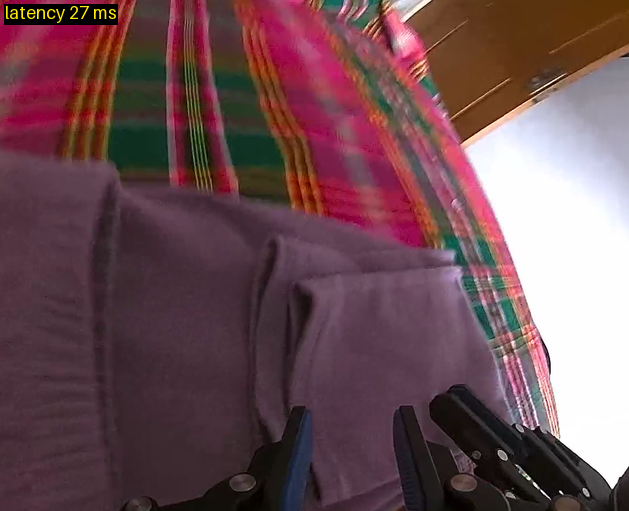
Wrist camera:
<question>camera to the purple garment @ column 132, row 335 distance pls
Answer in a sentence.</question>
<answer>The distance between the lens and the purple garment @ column 132, row 335 is 12.8 centimetres.</answer>
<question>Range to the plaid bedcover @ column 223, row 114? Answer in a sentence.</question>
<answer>The scene depth at the plaid bedcover @ column 223, row 114 is 23.0 centimetres.</answer>
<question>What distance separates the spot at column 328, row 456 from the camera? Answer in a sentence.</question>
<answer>The camera sees the spot at column 328, row 456 at a depth of 14.5 centimetres.</answer>
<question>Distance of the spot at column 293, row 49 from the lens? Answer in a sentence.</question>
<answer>The depth of the spot at column 293, row 49 is 34.1 centimetres.</answer>
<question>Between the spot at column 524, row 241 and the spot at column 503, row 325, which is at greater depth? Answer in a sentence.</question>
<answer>When the spot at column 524, row 241 and the spot at column 503, row 325 are compared by camera distance, the farther is the spot at column 524, row 241.</answer>
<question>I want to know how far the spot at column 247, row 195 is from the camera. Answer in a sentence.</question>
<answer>The spot at column 247, row 195 is at a depth of 20.8 centimetres.</answer>
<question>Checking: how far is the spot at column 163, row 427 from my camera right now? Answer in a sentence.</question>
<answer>The photo places the spot at column 163, row 427 at a depth of 11.7 centimetres.</answer>
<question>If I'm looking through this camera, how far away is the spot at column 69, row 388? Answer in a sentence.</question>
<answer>From the lens, the spot at column 69, row 388 is about 9.9 centimetres away.</answer>
